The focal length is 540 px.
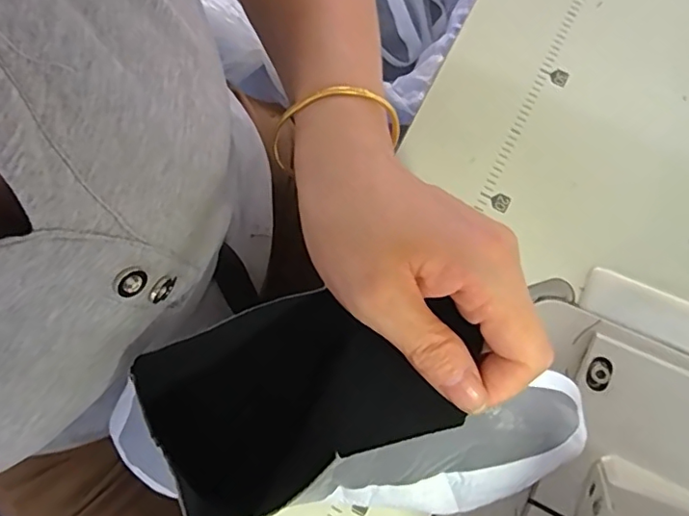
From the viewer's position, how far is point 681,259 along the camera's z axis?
1.137 feet

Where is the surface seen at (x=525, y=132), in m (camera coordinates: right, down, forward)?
(0.119, -0.083, 0.366)

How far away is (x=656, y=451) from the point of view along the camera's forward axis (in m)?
0.299

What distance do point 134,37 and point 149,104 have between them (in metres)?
0.023

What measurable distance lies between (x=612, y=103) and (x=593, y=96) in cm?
1.3

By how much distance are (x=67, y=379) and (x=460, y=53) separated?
313 mm

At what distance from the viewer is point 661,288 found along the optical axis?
0.339 metres

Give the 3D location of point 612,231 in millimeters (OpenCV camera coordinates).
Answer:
(167, -17, 350)

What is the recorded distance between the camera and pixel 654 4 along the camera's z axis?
1.291 ft

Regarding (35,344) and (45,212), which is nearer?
(45,212)

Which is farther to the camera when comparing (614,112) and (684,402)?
(614,112)

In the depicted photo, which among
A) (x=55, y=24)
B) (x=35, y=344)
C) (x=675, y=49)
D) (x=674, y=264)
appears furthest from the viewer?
(x=675, y=49)

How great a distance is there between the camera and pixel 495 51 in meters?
0.378

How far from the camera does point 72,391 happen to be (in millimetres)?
210

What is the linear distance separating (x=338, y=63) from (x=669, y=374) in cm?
24.8

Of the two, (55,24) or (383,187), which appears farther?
(383,187)

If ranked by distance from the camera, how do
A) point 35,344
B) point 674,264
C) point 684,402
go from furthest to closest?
point 674,264
point 684,402
point 35,344

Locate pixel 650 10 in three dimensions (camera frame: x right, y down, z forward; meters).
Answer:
(0.214, -0.174, 0.392)

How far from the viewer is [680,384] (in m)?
0.311

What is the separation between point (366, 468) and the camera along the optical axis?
0.906ft

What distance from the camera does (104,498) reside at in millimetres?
408

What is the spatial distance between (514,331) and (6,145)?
0.175 m

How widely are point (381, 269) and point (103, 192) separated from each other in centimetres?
10.0
